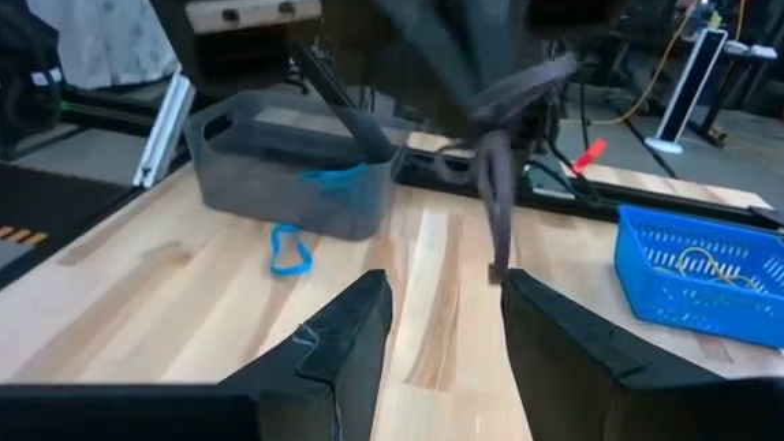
### distance gripper fingertips→the blue basket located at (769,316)? Reply in plain English.
approx 359 millimetres

